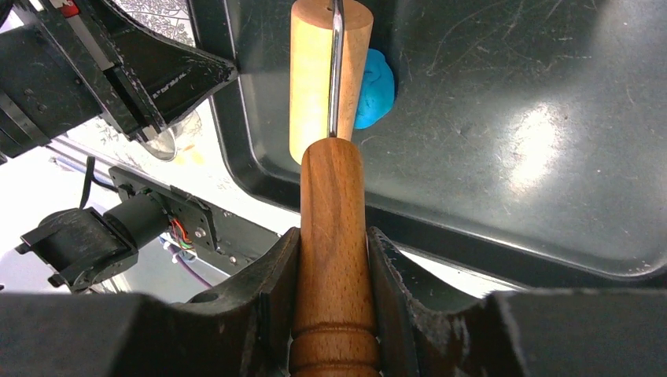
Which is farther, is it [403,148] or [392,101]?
[403,148]

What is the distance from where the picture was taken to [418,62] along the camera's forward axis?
0.208 metres

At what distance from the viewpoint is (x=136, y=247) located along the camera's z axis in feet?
1.394

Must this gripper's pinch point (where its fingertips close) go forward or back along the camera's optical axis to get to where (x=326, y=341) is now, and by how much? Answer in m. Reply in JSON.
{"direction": "back", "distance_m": 0.051}

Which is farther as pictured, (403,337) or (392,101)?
(392,101)

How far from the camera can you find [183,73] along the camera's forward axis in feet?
0.792

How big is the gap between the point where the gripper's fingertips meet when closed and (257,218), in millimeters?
247

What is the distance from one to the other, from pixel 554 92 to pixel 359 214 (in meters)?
0.133

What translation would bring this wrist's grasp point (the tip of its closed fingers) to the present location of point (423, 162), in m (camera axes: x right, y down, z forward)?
(0.062, -0.039, 0.092)

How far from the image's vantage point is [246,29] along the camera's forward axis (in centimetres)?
25.8

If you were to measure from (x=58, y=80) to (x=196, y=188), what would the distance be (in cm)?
23.4

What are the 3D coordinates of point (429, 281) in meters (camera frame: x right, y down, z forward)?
(0.024, 0.023, 0.086)

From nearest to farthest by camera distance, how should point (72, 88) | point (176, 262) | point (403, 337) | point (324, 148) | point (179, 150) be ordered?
1. point (403, 337)
2. point (324, 148)
3. point (72, 88)
4. point (179, 150)
5. point (176, 262)

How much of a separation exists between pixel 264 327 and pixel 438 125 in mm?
183

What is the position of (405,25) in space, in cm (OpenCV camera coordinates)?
(4.1, -9.9, 20.1)

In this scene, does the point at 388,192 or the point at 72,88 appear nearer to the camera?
the point at 72,88

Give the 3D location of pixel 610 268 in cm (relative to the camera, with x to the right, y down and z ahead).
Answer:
(17.3, 4.8, 21.3)

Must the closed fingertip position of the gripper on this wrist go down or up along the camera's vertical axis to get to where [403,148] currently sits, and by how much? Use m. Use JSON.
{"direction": "up", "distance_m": 0.050}

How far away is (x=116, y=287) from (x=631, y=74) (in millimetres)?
1039

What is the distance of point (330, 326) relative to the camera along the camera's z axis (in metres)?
0.101

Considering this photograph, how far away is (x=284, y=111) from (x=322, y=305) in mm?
208

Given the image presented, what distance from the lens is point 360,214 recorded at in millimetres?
133

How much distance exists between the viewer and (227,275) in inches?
18.97

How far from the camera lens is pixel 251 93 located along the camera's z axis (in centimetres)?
29.0

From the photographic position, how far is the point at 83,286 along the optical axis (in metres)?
0.375

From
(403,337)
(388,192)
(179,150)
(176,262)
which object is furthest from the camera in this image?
(176,262)

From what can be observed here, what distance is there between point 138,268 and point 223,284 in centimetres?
71.2
